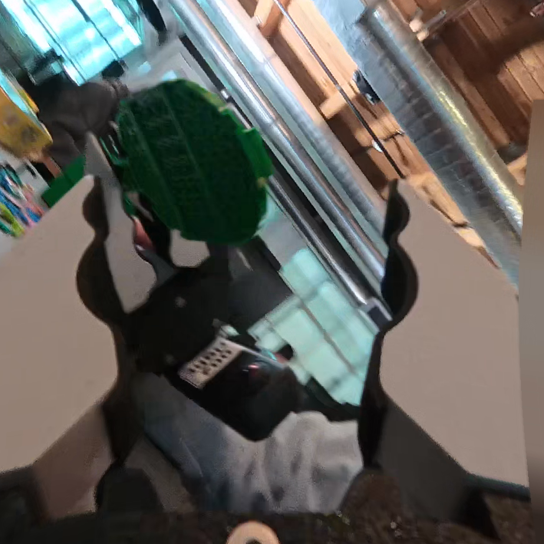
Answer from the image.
In camera coordinates, the shiny metal pipe @ (447, 86) has a depth of 10 feet.
From the lens, the spot at pixel (326, 16) is about 10 feet away.
The z-distance from the camera to the spot at pixel (277, 300) is 15 feet.
The real-world distance between the shiny metal pipe @ (447, 86) and the spot at pixel (193, 220) is approximately 10 feet.
